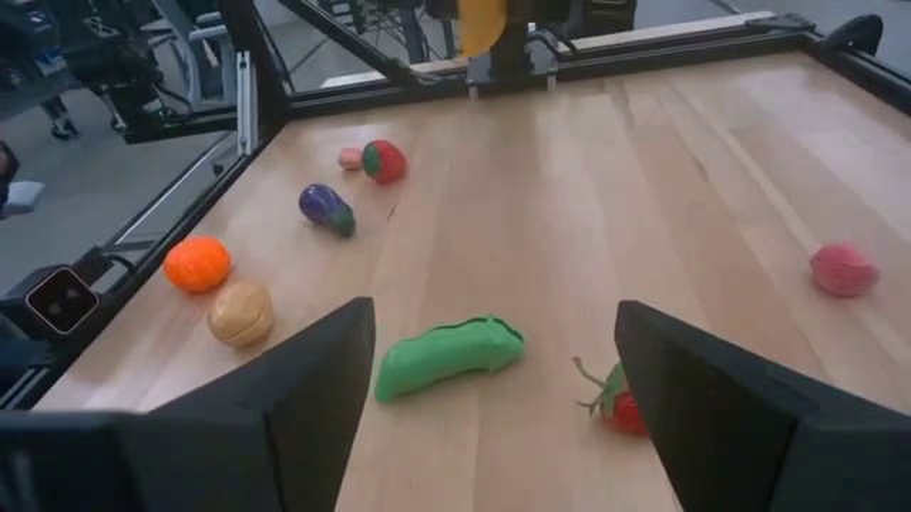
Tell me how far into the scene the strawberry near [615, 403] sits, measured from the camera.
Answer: Approx. 0.234 m
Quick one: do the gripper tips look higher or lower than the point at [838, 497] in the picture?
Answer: Higher
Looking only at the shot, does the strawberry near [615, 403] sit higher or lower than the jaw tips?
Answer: Lower
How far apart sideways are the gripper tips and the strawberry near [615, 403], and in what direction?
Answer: 0.071 m right
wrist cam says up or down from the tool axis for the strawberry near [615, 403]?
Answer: Down
